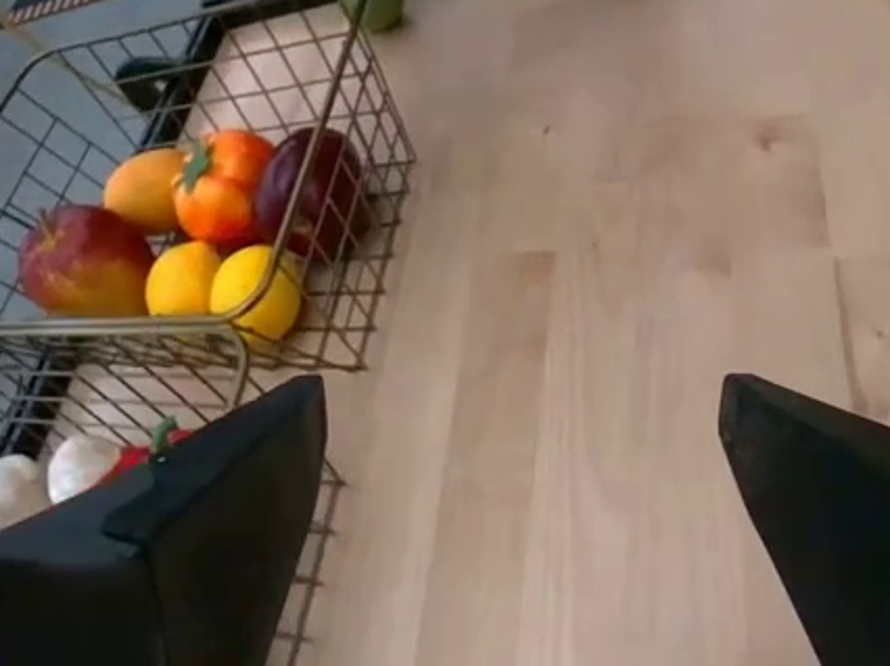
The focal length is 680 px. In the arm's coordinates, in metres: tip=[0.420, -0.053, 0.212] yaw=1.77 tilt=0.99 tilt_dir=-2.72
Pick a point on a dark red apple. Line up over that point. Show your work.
Dark red apple: at (88, 257)
Spot straight below the gripper: (657, 625)
Gap right in the picture ~ -0.307 m
Gap up in the picture ~ 0.217 m
Picture right, in the arm's axes = (cos(yaw), sin(yaw)) = (cos(1.77), sin(1.77)) = (-0.198, 0.980)
Picture up, in the arm's axes = (-sin(yaw), cos(yaw)) = (-0.980, -0.198)
Move = gap right * picture right + gap up * picture up = -0.307 * (-0.198, 0.980) + 0.217 * (-0.980, -0.198) = (-0.152, -0.344) m
New position = tip + move = (0.420, -0.053) + (-0.152, -0.344) = (0.268, -0.397) m
Distance to move = sqrt((-0.152)**2 + (-0.344)**2) = 0.376 m
Lined up already (within 0.02 m)? 0.376 >= 0.02, so no
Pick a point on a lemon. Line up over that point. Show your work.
Lemon: at (186, 268)
Spot straight below the gripper: (657, 625)
Gap right in the picture ~ -0.249 m
Gap up in the picture ~ 0.211 m
Picture right, in the arm's axes = (cos(yaw), sin(yaw)) = (cos(1.77), sin(1.77)) = (-0.198, 0.980)
Picture up, in the arm's axes = (-sin(yaw), cos(yaw)) = (-0.980, -0.198)
Move = gap right * picture right + gap up * picture up = -0.249 * (-0.198, 0.980) + 0.211 * (-0.980, -0.198) = (-0.157, -0.286) m
New position = tip + move = (0.420, -0.053) + (-0.157, -0.286) = (0.263, -0.339) m
Distance to move = sqrt((-0.157)**2 + (-0.286)**2) = 0.326 m
Lined up already (within 0.02 m)? 0.326 >= 0.02, so no
